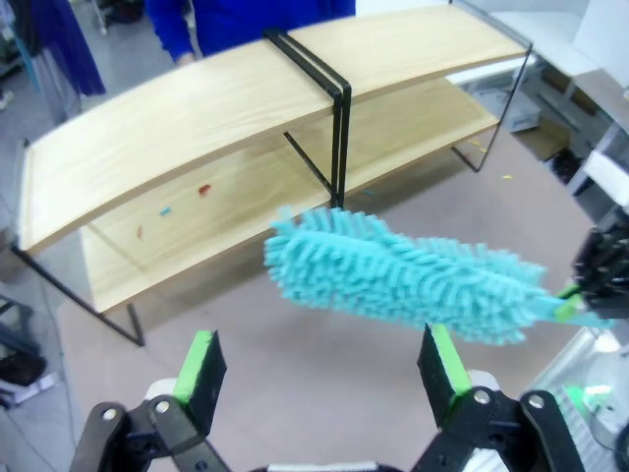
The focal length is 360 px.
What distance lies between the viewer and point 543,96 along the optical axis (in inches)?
84.86

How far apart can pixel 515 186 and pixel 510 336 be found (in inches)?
22.12

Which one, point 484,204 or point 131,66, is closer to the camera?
point 484,204

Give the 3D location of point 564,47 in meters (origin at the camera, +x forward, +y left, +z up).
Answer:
(1.355, -1.327, 1.027)

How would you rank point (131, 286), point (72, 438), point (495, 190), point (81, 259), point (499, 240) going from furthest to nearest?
point (81, 259) → point (72, 438) → point (495, 190) → point (499, 240) → point (131, 286)

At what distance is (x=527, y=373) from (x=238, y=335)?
536mm

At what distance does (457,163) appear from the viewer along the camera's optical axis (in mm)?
789

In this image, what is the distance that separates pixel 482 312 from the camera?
0.31m

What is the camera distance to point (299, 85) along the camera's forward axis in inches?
16.01

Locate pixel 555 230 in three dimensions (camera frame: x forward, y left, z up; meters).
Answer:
(0.698, -0.560, 0.025)

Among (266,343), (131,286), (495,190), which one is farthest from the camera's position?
(495,190)

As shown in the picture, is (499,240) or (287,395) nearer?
(287,395)

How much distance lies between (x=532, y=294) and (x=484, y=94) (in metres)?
1.82

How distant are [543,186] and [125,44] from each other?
3.39 m

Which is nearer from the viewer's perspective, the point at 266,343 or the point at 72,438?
the point at 266,343

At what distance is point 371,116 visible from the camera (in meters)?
0.64

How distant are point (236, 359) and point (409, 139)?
490mm

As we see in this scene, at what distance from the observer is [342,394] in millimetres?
549

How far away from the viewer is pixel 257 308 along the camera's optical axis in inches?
24.59

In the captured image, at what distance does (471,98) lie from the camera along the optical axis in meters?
0.68

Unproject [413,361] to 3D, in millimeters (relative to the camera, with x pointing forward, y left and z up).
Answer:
(574, -169, -205)

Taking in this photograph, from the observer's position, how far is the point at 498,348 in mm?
577

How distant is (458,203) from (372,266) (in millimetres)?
496
